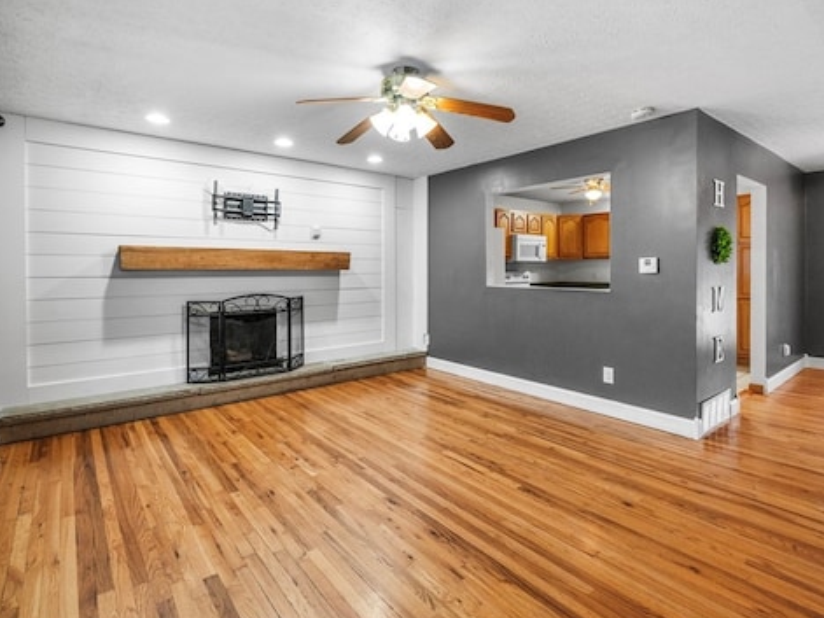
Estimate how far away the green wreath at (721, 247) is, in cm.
349.6
